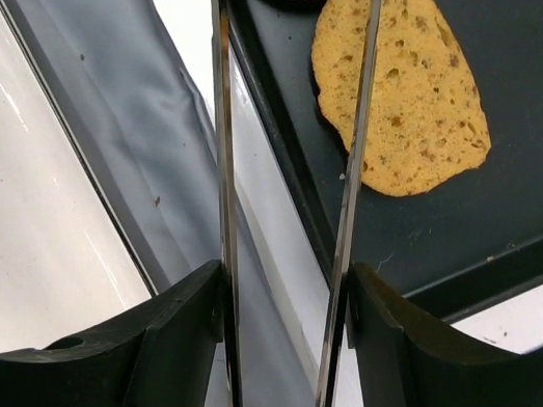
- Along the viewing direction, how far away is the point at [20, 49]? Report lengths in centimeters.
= 18.5
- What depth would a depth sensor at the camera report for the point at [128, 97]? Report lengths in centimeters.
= 20.9
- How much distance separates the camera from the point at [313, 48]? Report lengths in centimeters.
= 19.6
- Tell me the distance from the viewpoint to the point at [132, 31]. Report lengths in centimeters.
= 20.0
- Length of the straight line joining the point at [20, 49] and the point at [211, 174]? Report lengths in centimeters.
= 9.7
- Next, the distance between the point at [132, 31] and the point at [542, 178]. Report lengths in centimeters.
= 24.6
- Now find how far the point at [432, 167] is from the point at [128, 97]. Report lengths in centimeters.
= 15.9
